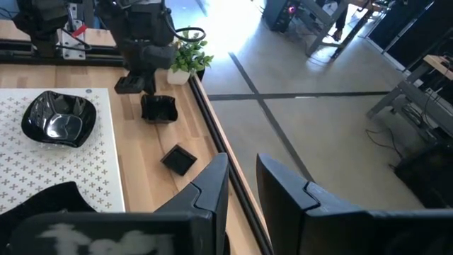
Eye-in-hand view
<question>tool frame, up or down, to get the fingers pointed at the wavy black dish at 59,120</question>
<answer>Down</answer>
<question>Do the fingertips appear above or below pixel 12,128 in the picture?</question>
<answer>Below</answer>
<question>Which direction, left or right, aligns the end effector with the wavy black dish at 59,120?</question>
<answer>Left</answer>
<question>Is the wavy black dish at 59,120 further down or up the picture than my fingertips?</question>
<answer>Up</answer>
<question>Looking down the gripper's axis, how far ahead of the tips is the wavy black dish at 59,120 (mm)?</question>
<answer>Approx. 215 millimetres</answer>
